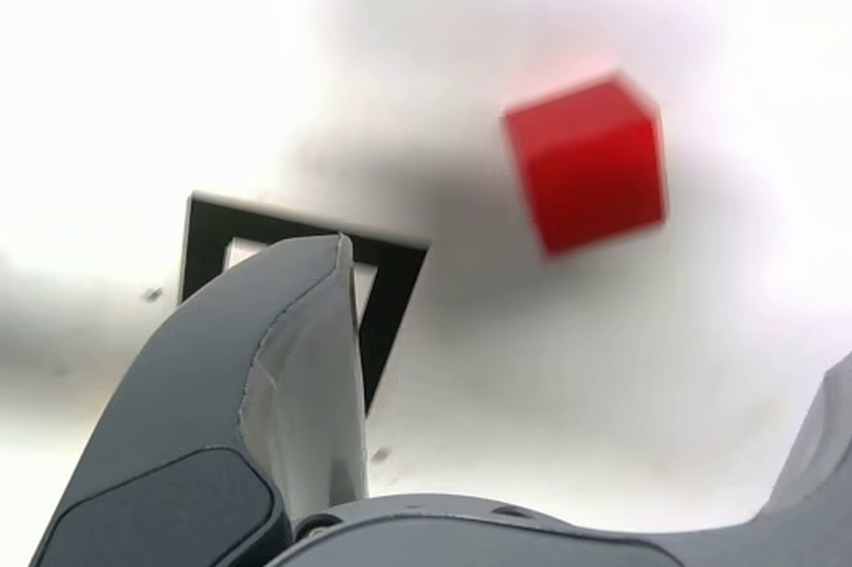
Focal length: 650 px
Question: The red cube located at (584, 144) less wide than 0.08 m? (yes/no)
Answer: Yes.

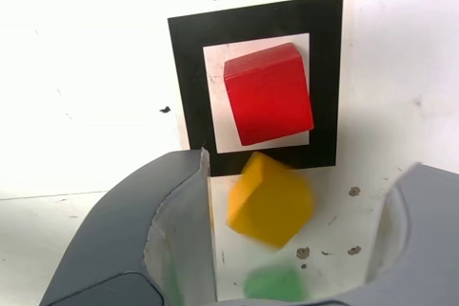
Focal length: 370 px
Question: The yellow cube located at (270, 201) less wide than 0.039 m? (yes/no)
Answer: No.

